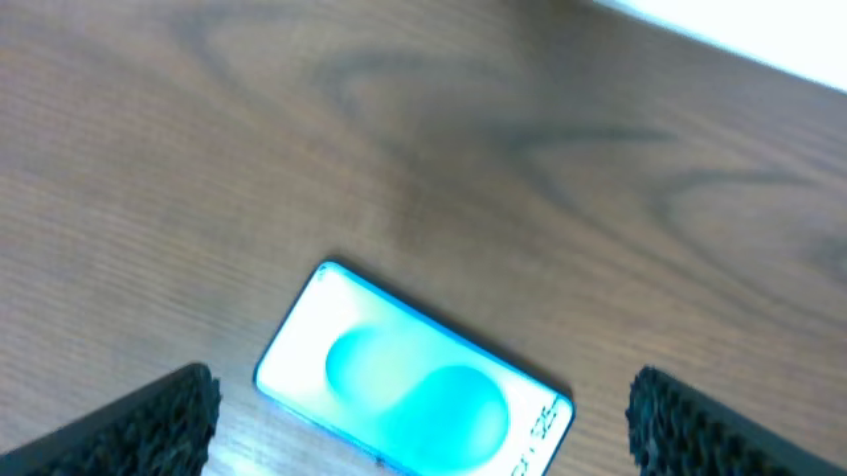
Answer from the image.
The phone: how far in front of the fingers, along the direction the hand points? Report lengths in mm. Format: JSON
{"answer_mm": 99}
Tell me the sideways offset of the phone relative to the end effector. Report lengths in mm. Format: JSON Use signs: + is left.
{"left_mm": 31}
